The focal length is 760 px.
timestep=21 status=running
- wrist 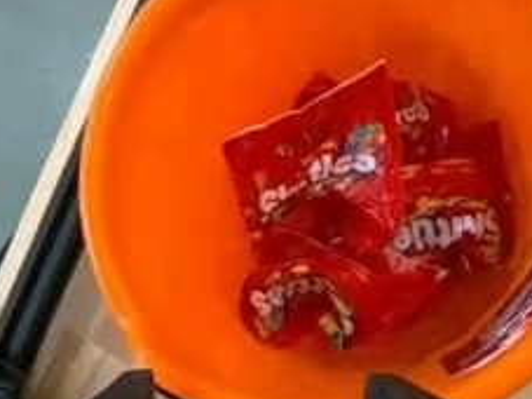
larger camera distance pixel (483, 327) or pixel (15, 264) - pixel (15, 264)
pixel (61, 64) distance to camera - 137.2 cm
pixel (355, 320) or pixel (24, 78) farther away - pixel (24, 78)
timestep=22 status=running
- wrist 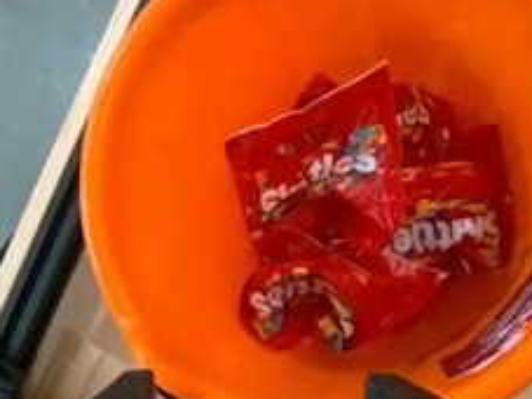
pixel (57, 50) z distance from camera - 138.1 cm
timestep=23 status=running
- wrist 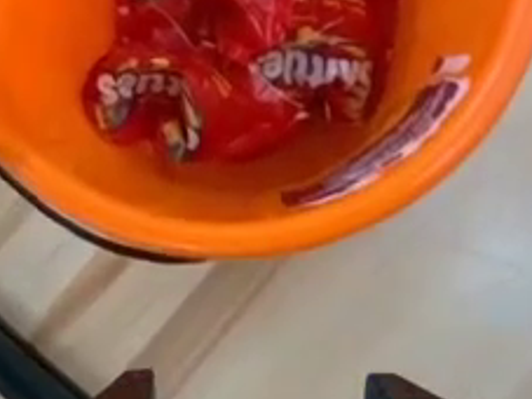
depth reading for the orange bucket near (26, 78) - 23.0 cm
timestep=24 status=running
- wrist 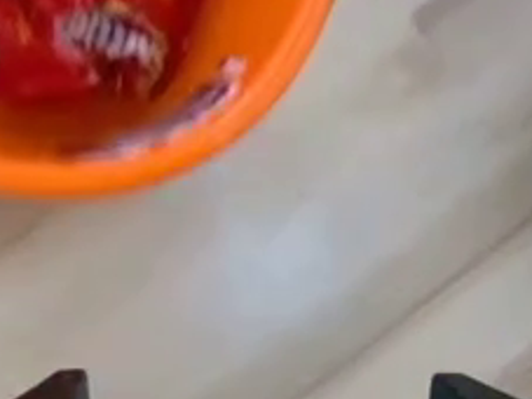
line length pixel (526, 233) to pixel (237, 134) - 22.7 cm
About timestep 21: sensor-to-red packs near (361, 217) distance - 28.4 cm
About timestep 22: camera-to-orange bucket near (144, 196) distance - 27.2 cm
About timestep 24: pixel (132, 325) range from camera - 35.1 cm
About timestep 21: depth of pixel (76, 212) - 39.0 cm
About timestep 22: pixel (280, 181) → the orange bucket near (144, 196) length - 5.9 cm
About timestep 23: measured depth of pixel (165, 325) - 33.7 cm
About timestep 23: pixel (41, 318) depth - 33.8 cm
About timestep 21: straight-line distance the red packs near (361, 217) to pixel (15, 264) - 21.7 cm
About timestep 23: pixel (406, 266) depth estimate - 33.6 cm
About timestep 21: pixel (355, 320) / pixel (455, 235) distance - 5.2 cm
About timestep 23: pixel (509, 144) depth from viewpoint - 33.6 cm
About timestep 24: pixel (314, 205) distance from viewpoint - 37.2 cm
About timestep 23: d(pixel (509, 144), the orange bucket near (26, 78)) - 20.5 cm
